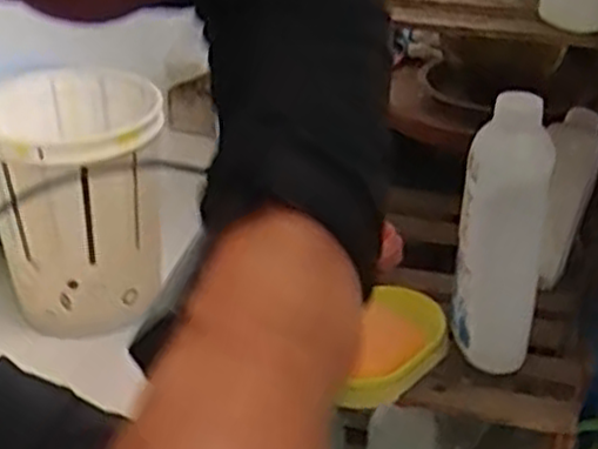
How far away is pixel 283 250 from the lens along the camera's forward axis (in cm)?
27.5

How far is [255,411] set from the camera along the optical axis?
25.1cm

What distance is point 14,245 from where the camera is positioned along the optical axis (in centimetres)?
109.7

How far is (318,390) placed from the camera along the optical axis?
10.65 inches

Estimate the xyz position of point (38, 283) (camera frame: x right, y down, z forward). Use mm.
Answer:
(-334, 76, 1106)

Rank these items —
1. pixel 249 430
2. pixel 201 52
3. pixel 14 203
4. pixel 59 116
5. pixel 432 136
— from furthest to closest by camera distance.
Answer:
pixel 201 52 > pixel 59 116 > pixel 14 203 > pixel 432 136 > pixel 249 430

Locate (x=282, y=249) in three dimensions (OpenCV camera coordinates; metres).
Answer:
(-0.005, 0.008, 0.275)

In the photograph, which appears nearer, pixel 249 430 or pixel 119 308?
pixel 249 430

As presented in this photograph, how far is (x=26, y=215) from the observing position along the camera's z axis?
104.0 centimetres

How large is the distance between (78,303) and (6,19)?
414 millimetres

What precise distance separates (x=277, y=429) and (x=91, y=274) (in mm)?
899

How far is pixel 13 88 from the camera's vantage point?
118.4cm

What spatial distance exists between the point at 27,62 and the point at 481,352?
847 mm

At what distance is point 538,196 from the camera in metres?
0.52

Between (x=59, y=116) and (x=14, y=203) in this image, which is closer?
(x=14, y=203)

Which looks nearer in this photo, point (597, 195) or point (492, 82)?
point (597, 195)

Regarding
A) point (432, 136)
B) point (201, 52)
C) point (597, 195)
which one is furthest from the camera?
point (201, 52)

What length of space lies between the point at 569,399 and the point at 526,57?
340 millimetres

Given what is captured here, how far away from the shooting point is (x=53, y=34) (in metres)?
1.20

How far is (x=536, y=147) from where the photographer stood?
1.759 ft

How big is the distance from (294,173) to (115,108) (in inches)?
37.12

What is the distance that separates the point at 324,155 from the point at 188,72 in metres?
1.32

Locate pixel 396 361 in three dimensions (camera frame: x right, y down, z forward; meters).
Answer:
(0.066, 0.093, 0.581)
